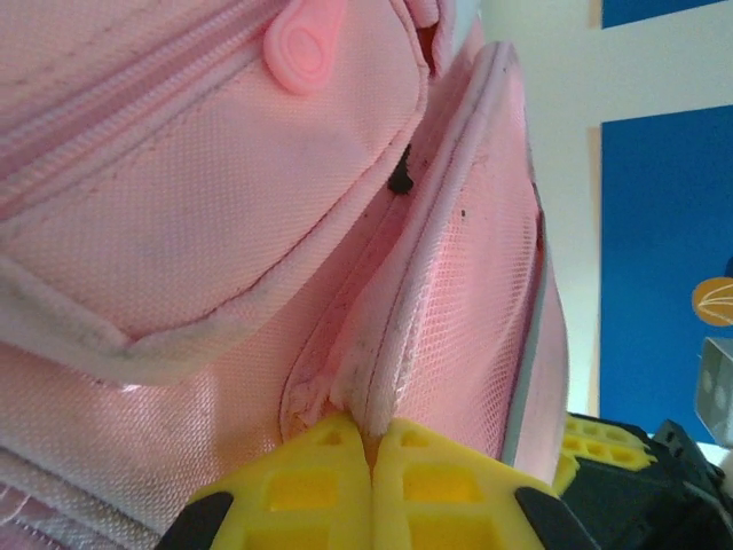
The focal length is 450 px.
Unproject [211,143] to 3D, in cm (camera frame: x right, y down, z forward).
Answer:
(-2.8, -2.4, 8.1)

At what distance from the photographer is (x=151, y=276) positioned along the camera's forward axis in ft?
0.24

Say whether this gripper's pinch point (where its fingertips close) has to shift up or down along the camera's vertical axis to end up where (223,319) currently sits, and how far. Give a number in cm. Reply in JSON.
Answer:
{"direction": "up", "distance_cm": 2.7}

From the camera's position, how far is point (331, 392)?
93mm

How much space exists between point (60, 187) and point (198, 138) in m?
0.02

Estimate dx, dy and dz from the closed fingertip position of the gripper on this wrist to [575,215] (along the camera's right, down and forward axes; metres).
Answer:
(0.277, -0.113, 0.505)

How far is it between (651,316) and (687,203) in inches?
5.83

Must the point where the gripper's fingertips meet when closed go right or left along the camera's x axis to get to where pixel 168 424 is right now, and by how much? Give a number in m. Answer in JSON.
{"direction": "left", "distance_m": 0.038}

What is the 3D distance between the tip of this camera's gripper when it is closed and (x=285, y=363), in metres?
0.03

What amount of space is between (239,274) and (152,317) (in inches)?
0.68

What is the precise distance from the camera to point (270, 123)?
9.2 centimetres

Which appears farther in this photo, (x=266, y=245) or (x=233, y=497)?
(x=266, y=245)

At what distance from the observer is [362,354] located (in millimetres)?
91

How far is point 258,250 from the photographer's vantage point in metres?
0.09

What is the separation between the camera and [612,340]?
0.61 m

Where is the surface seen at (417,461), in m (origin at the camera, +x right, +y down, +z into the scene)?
(0.008, 0.030, 0.072)

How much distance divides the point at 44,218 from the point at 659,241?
2.115ft

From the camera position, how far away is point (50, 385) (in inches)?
2.73

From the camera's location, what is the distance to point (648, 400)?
0.60 meters

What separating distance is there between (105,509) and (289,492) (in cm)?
3.2

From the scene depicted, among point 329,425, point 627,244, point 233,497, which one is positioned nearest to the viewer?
point 233,497

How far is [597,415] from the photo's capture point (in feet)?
2.10

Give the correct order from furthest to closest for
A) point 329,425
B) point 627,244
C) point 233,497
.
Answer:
point 627,244
point 329,425
point 233,497

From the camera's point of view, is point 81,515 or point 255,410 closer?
point 81,515

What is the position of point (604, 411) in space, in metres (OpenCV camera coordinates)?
(0.336, 0.195, 0.633)

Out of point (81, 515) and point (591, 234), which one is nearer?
point (81, 515)
